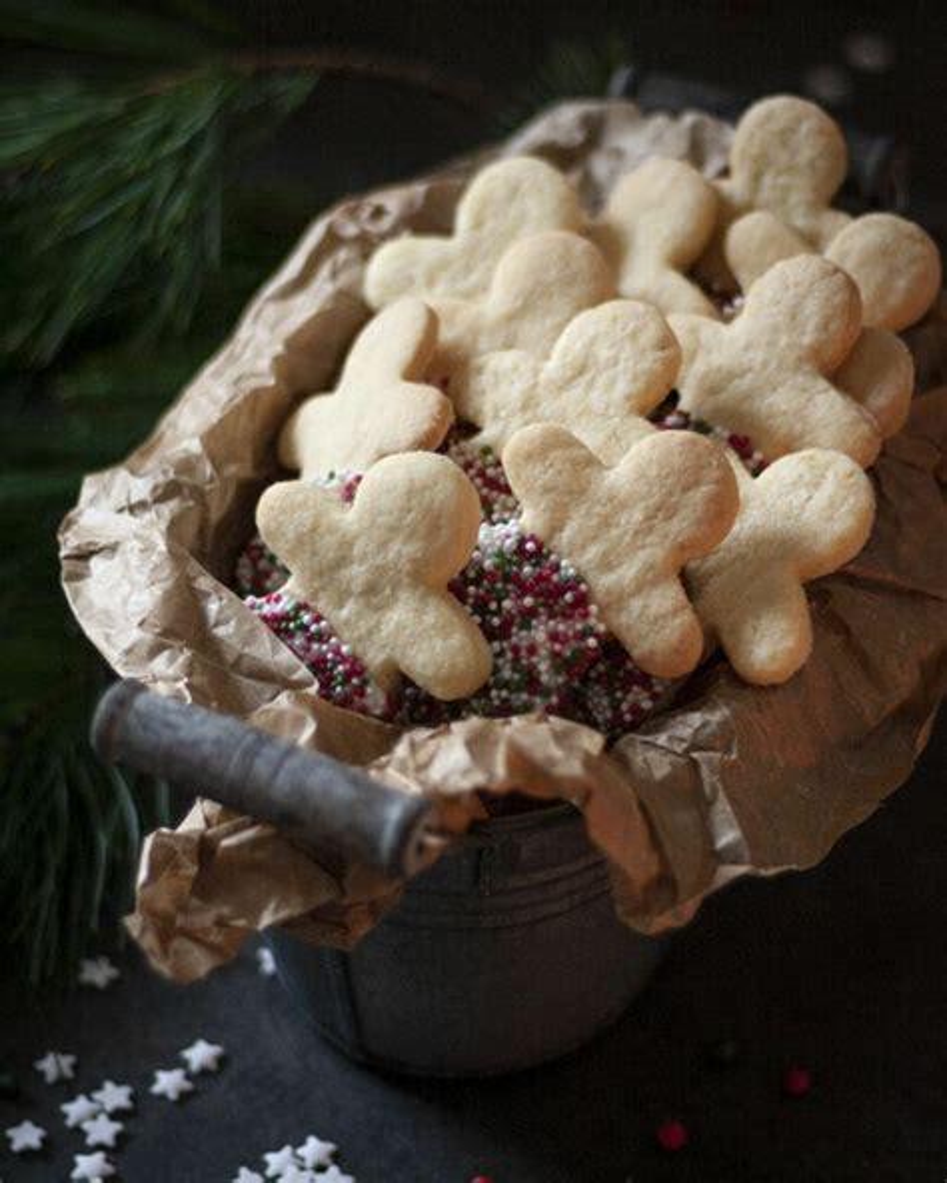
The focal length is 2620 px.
Please report the distance between the lens and the metal handle at 264,778.
A) 59.7cm
B) 31.2cm
-> A
How far is the metal handle at 264,778 located from the gingerbread man cookie at 630,528?
A) 5.5cm
B) 12.4cm
C) 3.6cm
D) 8.2cm
-> B
In this picture, how far from the camera is the gingerbread man cookie at 630,528?
A) 66.3cm
B) 95.1cm
C) 46.2cm
-> A
How long is the metal handle at 264,778 at its longest point?
A) 8.3cm
B) 4.8cm
-> A
